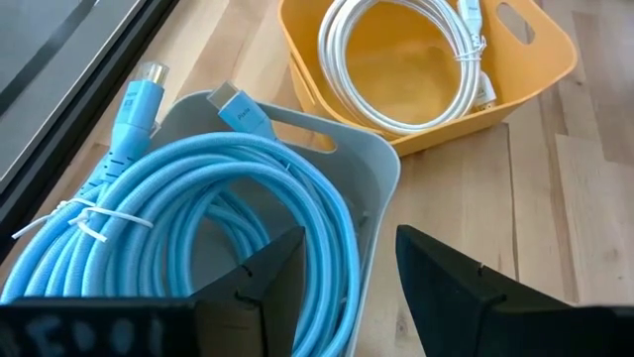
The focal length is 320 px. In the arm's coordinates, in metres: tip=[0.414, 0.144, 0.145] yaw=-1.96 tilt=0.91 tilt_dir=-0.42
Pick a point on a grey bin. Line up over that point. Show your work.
Grey bin: at (381, 174)
Going straight down, the gripper lands at: (334, 292)
Offset right in the image ≈ 0.029 m
Offset up in the image ≈ 0.066 m
Image right, in the arm's axes = (cos(yaw), sin(yaw)) = (cos(-1.96), sin(-1.96)) = (-0.379, -0.925)
Image up, in the arm's axes = (-sin(yaw), cos(yaw)) = (0.925, -0.379)
Move = offset right × image right + offset up × image up = 0.029 × (-0.379, -0.925) + 0.066 × (0.925, -0.379) = (0.050, -0.052) m
New position = tip + move = (0.414, 0.144) + (0.050, -0.052) = (0.464, 0.092) m
Distance to move = √(0.050² + (-0.052)²) = 0.072 m
Already lined up (within 0.02 m)? 0.072 ≥ 0.02, so no
